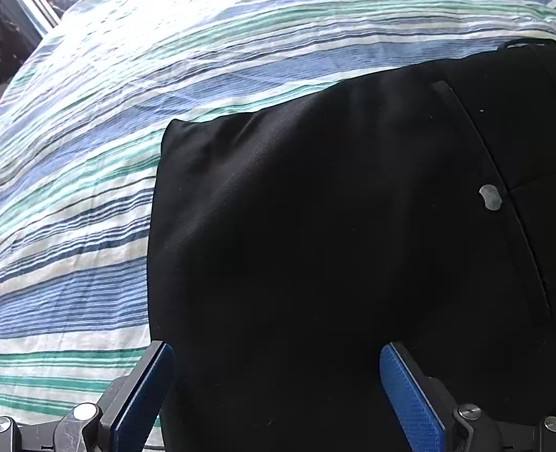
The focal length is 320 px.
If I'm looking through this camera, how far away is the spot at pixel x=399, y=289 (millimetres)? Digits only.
120
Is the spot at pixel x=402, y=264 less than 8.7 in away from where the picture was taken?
yes
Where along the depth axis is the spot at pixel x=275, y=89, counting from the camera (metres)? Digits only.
0.270
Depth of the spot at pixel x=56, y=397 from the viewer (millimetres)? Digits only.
161
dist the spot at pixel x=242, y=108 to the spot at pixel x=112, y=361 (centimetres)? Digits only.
22.0
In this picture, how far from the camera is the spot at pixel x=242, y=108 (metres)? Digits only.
0.264
